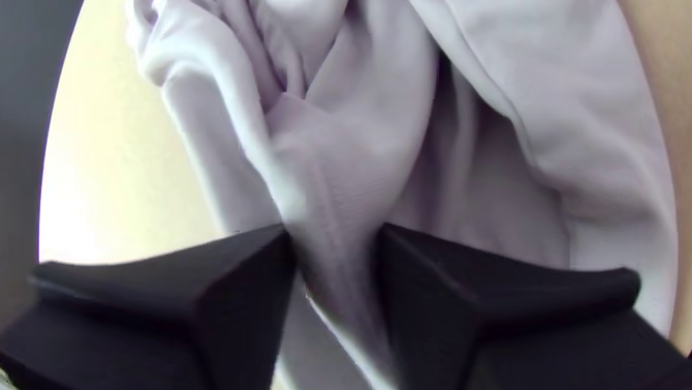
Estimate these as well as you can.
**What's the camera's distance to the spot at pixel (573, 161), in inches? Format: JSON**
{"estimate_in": 3.5}

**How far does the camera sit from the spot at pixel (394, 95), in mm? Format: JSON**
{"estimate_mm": 110}

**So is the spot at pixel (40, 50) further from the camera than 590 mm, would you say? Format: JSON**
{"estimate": true}

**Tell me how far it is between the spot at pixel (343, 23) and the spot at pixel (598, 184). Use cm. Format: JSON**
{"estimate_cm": 10.3}

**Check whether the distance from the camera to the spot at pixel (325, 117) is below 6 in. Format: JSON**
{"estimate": true}

